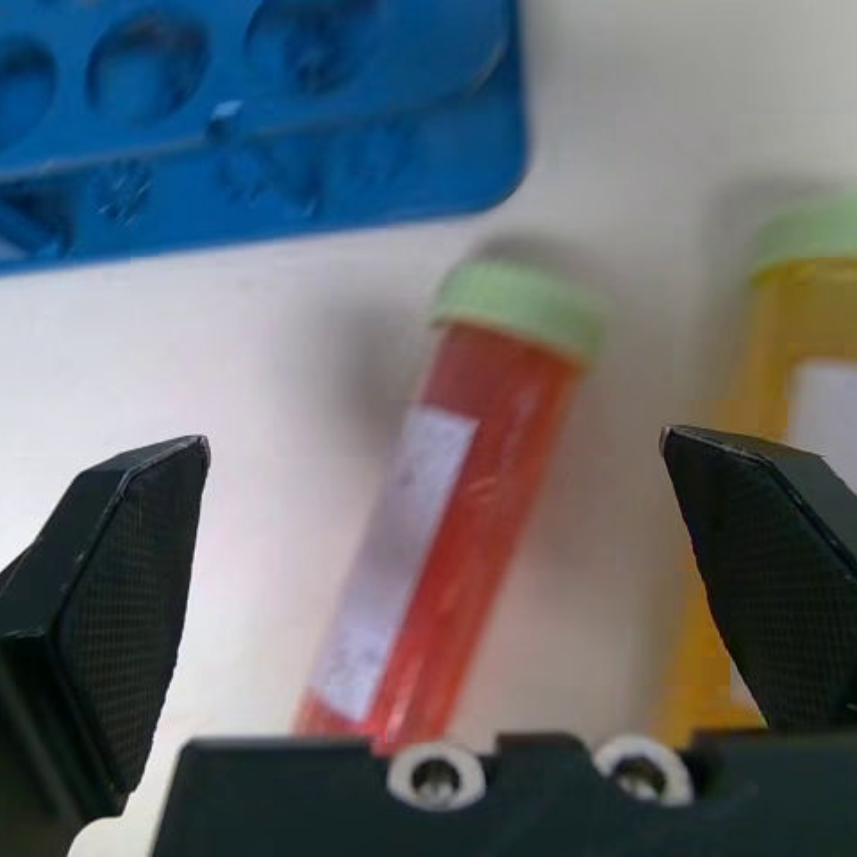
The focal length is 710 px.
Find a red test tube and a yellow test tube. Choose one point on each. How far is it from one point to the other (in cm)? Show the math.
Red test tube: at (443, 538), depth ~ 12.3 cm
Yellow test tube: at (816, 393), depth ~ 11.4 cm
Offset in the image plane ~ 6.5 cm
Depth offset = 12.3 - 11.4 = 0.9 cm
Straight-line distance = sqrt(offset in the image plane**2 + depth offset**2) = sqrt(6.5**2 + 0.9**2) = 6.6 cm
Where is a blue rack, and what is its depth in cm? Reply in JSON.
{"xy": [354, 152], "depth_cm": 15.5}
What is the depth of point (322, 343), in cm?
16.3
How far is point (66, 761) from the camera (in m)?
0.066
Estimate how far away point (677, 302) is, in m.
0.140
